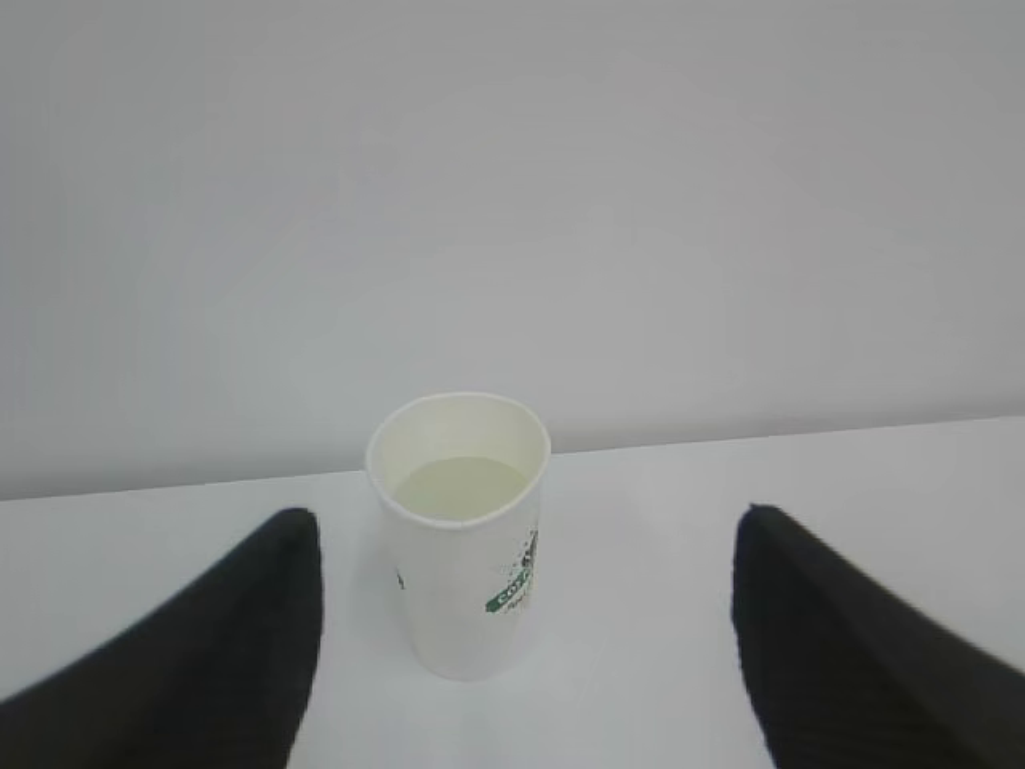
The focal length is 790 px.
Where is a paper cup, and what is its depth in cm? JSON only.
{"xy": [462, 539], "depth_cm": 30.5}
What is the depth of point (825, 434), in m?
0.54
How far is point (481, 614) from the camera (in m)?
0.34
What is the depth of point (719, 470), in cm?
50.8
